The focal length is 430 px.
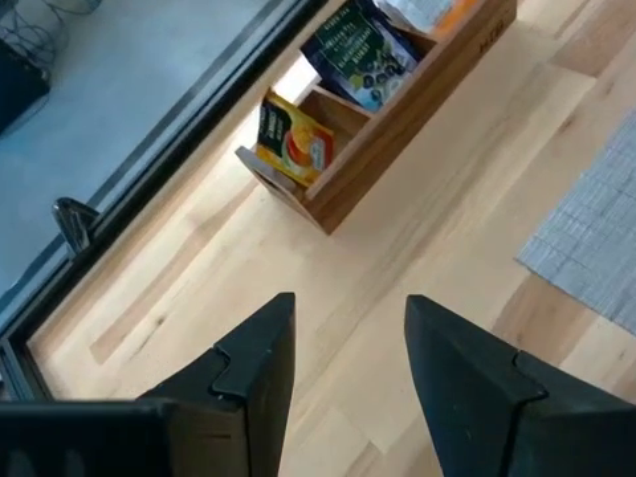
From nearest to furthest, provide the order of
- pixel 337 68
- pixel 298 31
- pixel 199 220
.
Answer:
pixel 337 68
pixel 199 220
pixel 298 31

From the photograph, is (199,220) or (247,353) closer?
(247,353)

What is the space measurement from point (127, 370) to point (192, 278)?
92 mm

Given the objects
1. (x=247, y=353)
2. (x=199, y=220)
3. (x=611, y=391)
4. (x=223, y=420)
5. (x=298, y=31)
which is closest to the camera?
(x=223, y=420)

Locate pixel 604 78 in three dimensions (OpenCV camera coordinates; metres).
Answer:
(0.206, -0.115, 0.305)

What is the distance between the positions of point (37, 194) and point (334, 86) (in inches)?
90.04

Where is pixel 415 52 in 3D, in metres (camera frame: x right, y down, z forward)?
(0.075, -0.144, 0.331)

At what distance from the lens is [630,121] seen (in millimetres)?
286

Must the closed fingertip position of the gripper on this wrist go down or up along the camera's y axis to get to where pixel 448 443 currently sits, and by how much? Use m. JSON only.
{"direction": "down", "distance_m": 0.019}

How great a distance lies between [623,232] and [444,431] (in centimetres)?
24.5

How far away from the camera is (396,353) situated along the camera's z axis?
0.282 m

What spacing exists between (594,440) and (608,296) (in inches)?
9.78

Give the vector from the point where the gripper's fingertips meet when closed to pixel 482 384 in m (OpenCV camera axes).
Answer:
(0.016, 0.003, -0.042)

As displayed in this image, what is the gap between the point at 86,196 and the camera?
6.515 feet

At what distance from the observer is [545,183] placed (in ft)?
0.955

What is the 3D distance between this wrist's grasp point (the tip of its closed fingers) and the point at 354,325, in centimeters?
19.6

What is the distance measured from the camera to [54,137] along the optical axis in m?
2.276

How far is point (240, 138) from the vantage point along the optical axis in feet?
1.379

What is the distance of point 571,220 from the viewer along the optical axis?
275mm

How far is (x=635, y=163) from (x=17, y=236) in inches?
94.96

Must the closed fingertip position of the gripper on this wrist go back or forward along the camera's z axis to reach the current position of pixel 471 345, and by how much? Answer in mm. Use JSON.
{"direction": "back", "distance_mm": 32}

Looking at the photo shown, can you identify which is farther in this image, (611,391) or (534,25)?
(534,25)

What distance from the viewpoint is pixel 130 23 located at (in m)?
2.505

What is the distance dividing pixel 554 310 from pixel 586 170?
0.100 m

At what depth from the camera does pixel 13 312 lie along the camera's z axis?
418 mm

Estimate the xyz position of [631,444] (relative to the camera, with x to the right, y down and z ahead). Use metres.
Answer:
(0.030, 0.020, 0.041)

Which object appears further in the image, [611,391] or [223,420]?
[611,391]
